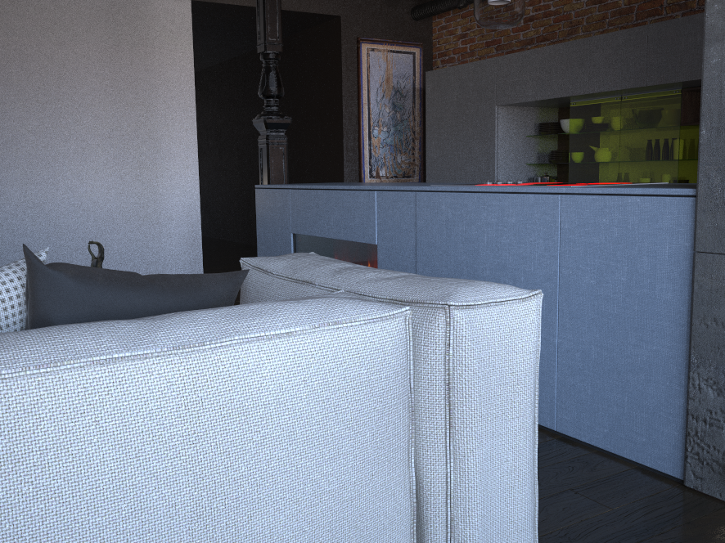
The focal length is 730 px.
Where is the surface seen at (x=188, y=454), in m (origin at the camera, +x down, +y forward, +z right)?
(0.29, 1.13, -0.27)

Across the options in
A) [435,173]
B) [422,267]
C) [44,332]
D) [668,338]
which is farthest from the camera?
[435,173]

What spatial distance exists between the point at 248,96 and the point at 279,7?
14.9 feet

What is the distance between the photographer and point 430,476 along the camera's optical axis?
4.78ft

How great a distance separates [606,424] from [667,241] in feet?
2.03

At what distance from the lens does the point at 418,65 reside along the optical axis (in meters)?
7.51

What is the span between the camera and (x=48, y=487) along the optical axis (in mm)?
1020

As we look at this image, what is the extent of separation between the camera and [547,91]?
17.8ft

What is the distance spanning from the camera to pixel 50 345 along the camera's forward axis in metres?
1.09

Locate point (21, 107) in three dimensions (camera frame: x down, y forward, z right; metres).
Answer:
(-1.29, 5.62, -2.68)

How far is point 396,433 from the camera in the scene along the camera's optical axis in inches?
54.0

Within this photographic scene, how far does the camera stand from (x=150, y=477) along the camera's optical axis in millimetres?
1094

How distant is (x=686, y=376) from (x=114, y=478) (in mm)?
1612

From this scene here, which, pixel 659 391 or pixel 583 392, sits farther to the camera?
pixel 583 392

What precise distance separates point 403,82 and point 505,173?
1.95m

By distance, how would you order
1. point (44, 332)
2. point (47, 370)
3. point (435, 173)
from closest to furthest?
point (47, 370) < point (44, 332) < point (435, 173)

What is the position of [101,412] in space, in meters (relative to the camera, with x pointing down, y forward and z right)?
(0.21, 1.07, -0.39)

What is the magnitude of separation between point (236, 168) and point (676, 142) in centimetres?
599

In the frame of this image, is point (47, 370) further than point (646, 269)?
No

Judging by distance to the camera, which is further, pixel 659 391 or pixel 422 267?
pixel 422 267

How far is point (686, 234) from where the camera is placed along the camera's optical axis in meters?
2.02

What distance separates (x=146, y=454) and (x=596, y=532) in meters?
1.23

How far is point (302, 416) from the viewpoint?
4.06ft
